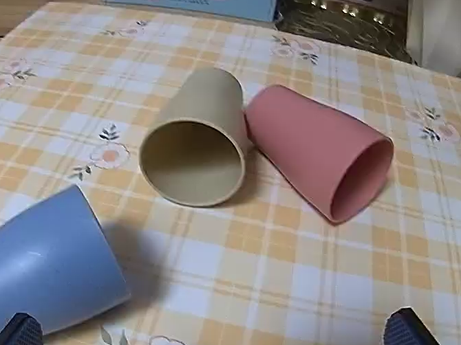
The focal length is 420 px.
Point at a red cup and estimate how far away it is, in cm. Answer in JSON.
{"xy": [338, 161], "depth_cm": 26.2}
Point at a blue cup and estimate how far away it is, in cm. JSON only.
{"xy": [47, 264], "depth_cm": 19.1}
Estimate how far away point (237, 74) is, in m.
0.43
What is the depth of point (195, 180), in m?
0.31
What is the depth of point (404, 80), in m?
0.47
